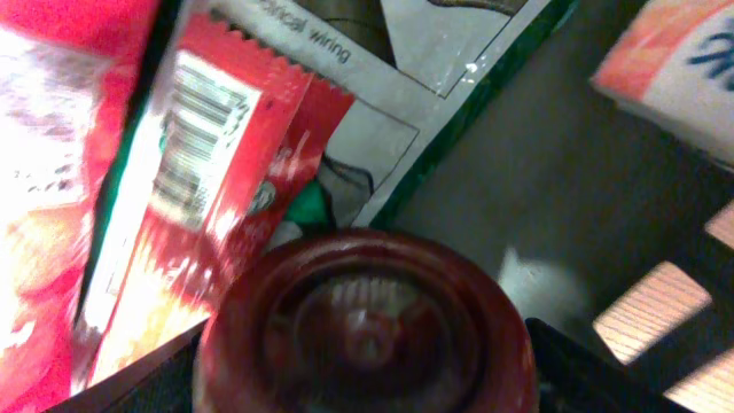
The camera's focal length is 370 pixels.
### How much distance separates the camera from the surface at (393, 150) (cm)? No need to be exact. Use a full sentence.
The camera sees the surface at (393, 150) at a depth of 8 centimetres.

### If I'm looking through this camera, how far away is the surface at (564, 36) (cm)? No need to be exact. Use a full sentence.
From where the picture was taken, the surface at (564, 36) is about 8 centimetres away.

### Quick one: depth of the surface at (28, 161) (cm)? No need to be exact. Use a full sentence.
From where the picture was taken, the surface at (28, 161) is about 6 centimetres away.

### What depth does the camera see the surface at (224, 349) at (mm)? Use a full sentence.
The distance between the lens and the surface at (224, 349) is 68 millimetres.

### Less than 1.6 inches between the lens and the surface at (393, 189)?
No

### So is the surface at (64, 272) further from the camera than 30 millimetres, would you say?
Yes

